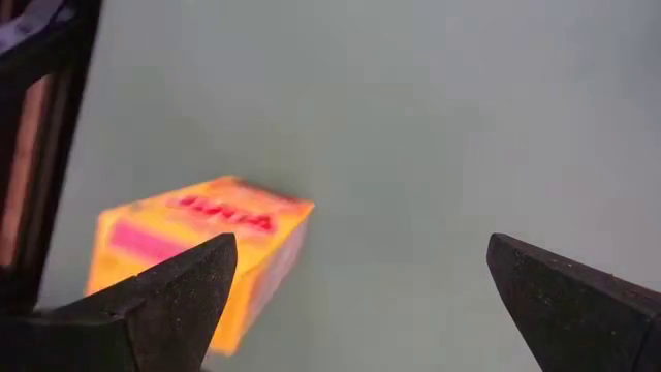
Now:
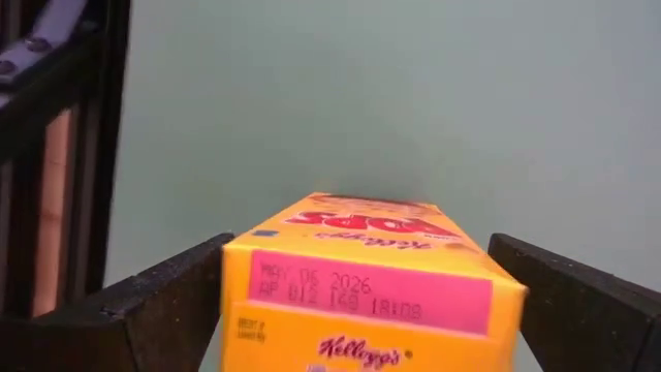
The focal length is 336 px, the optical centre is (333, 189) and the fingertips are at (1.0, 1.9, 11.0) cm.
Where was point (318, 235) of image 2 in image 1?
[170, 216]
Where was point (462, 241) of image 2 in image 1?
[266, 238]
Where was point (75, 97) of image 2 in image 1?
[54, 66]
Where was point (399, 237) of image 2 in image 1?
[224, 228]
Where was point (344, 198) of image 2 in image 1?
[244, 187]
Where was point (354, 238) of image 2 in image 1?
[192, 224]
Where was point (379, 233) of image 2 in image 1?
[215, 222]
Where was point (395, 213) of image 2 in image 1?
[262, 207]
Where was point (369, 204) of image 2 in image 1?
[256, 195]
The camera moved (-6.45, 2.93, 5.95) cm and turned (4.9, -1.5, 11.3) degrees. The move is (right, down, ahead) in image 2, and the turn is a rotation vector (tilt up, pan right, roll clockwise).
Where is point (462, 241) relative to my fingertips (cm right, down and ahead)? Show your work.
Match in image 1: (266, 238)
Lens distortion: small
Without the rotation = (266, 238) rotated by (-4.9, 1.5, -11.3) degrees = (288, 279)
Disparity in x = 288 - 462 = -174 px
Pixels from centre = 288 - 333 = -45 px
Depth = (focal length × move right - pixels from centre × move ahead) / disparity = (336 × (-6.45) - (-45) × 5.95) / (-174) = (-2167.2 - (-267.75)) / (-174) = -1899.45 / (-174) = 10.9 cm
Right of the camera = (x - centre x) × depth / focal length = (462 - 333) × 10.9 / 336 = 4.2 cm
Down from the camera = (y - centre y) × depth / focal length = (241 - 189) × 10.9 / 336 = 1.7 cm
From the fingertips = (right, down, depth) - fingertips = (4.2, 1.7, 10.9) - (1.0, 1.9, 11.0) = (3.2, -0.2, -0.1) cm
If I closed now, would that point be between the fingertips? maybe
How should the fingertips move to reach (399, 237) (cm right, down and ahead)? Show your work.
Match in image 1: (224, 228)
Lens distortion: small
Without the rotation = (224, 228) rotated by (-4.9, 1.5, -11.3) degrees = (245, 277)
Disparity in x = 245 - 399 = -154 px
Pixels from centre = 245 - 333 = -88 px
Depth = (focal length × move right - pixels from centre × move ahead) / disparity = (336 × (-6.45) - (-88) × 5.95) / (-154) = (-2167.2 - (-523.6)) / (-154) = -1643.6 / (-154) = 10.7 cm
Right of the camera = (x - centre x) × depth / focal length = (399 - 333) × 10.7 / 336 = 2.1 cm
Down from the camera = (y - centre y) × depth / focal length = (237 - 189) × 10.7 / 336 = 1.5 cm
From the fingertips = (right, down, depth) - fingertips = (2.1, 1.5, 10.7) - (1.0, 1.9, 11.0) = (1.1, -0.4, -0.3) cm
If I closed now, would that point be between the fingertips? yes
